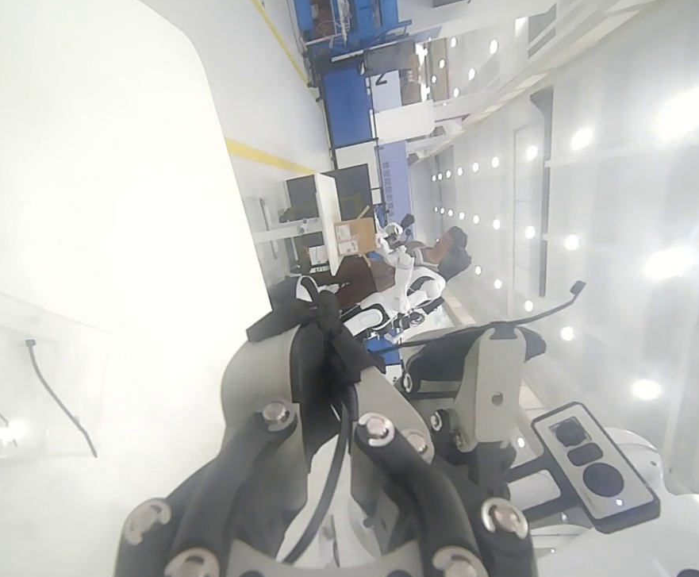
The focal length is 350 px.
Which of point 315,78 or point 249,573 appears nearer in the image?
point 249,573

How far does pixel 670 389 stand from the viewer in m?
3.766

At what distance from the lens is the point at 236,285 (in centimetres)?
62.0

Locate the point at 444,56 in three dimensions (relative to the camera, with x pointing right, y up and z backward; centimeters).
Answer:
(158.1, 382.8, -675.9)

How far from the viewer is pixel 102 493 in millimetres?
265

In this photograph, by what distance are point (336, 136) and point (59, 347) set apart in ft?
21.339

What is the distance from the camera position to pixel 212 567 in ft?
0.178

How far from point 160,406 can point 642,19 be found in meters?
5.467

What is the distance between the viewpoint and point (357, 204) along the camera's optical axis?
10.982 feet

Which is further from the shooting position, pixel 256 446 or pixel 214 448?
pixel 214 448

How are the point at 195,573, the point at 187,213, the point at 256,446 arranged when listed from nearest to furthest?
the point at 195,573
the point at 256,446
the point at 187,213

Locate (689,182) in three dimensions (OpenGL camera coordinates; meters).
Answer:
(3.099, 0.909, -3.566)

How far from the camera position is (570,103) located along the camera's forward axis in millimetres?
5044

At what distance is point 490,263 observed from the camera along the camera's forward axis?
690.6cm

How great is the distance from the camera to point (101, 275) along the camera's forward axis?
12.86 inches

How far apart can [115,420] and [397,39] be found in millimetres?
6506

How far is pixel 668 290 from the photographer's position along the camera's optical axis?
3.783 m

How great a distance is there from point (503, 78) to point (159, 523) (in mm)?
7012

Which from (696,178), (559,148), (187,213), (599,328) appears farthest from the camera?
(559,148)

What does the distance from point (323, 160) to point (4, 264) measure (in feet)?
19.313

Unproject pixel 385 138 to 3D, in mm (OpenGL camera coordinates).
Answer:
(589, 2520, -6672)

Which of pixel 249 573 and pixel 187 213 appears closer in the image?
pixel 249 573

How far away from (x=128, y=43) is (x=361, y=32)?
6.051 meters
